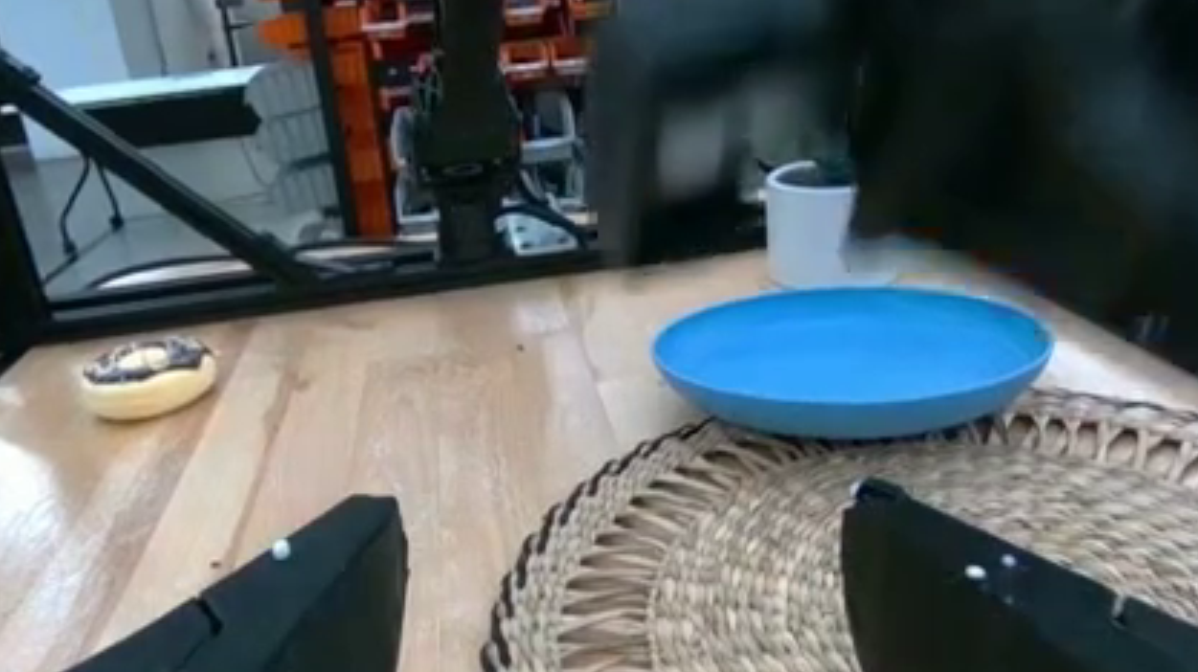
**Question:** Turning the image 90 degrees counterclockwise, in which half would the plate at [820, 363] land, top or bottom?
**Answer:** top

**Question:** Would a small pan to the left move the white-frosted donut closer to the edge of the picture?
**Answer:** no

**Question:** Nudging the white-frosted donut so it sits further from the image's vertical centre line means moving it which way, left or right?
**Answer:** left

